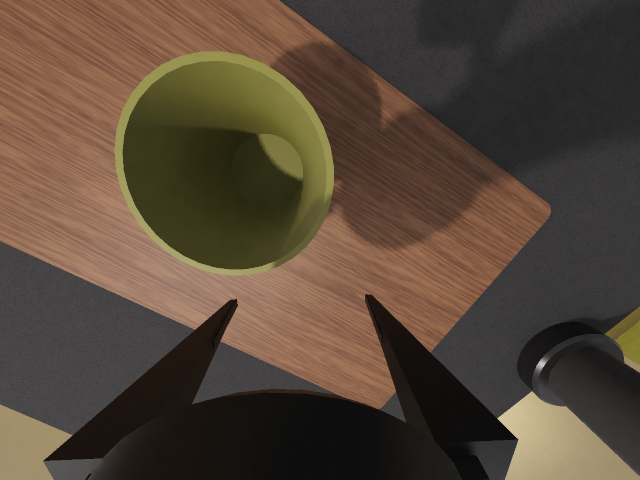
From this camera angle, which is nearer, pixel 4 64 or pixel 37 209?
pixel 4 64

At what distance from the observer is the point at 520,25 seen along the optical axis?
173 mm

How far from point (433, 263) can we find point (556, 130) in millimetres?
141

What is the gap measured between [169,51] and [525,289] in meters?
0.359

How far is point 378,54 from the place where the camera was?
6.91 inches

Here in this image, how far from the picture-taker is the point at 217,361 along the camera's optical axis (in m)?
0.249

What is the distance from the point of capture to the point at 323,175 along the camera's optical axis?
10.8 cm

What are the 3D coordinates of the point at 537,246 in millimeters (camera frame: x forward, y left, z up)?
(223, -199, -6)

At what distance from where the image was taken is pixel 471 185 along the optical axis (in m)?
0.203

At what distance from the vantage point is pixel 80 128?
18.2cm

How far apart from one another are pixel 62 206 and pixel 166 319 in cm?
12.6

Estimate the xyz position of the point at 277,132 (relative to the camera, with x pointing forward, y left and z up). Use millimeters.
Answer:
(172, 30, 76)

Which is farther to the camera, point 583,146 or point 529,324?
point 529,324

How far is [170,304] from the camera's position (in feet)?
0.743

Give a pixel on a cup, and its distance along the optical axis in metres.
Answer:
(224,163), 0.177 metres

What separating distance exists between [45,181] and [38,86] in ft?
0.223

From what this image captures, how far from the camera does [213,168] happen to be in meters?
0.164

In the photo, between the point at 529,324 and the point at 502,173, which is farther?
the point at 529,324
